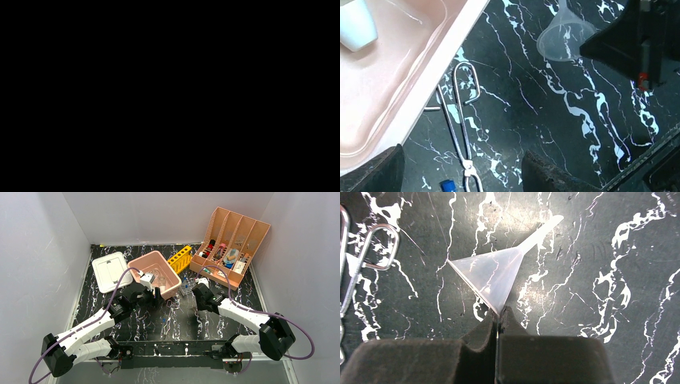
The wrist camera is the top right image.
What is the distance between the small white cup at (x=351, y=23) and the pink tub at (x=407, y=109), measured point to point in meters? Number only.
0.147

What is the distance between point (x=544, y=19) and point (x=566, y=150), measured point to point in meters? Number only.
0.174

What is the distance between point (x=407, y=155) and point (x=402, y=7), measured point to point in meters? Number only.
0.161

